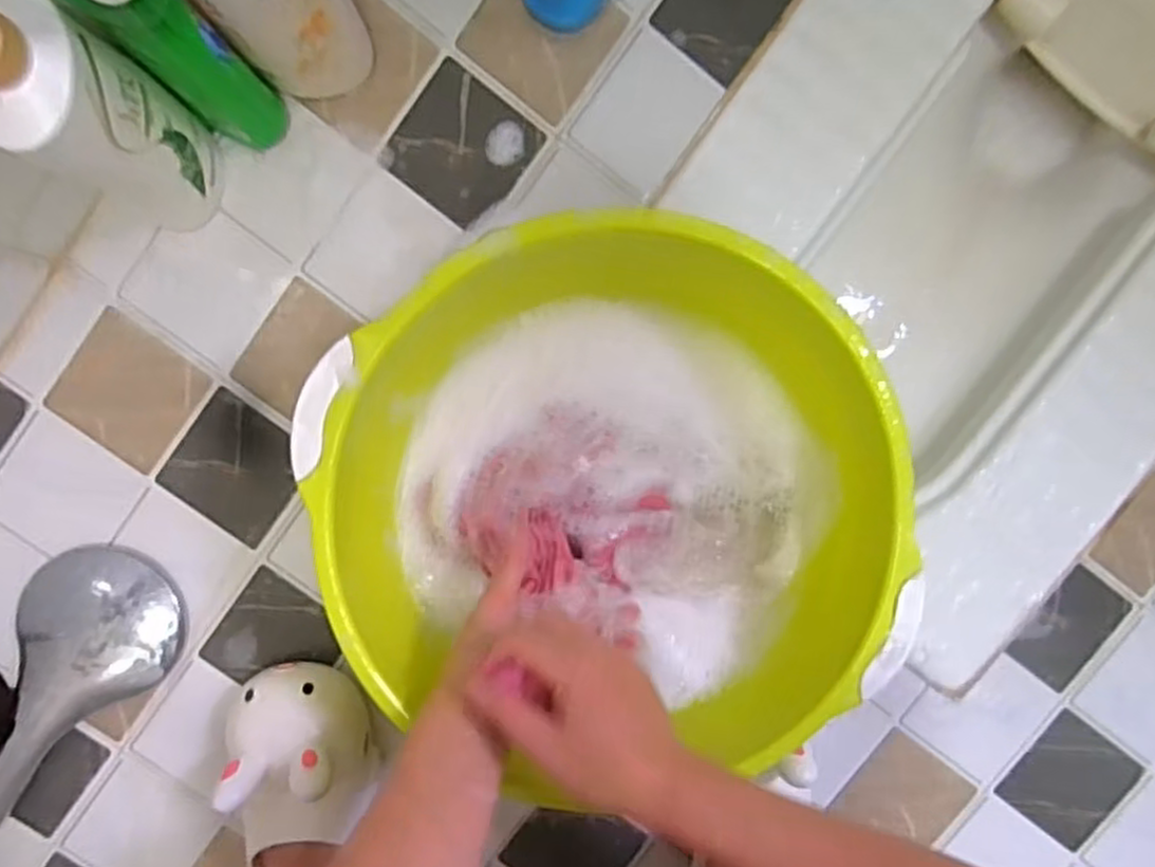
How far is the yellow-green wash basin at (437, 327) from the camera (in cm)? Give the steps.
Edges: (295, 482), (914, 482)
True size ≈ 43.0 cm
Apparent size = 914 - 295 = 619 px
Focal length ≈ 760 px
Distance from the camera = focal length * true size / apparent size = 760 * 43.0 / 619 = 52.8 cm
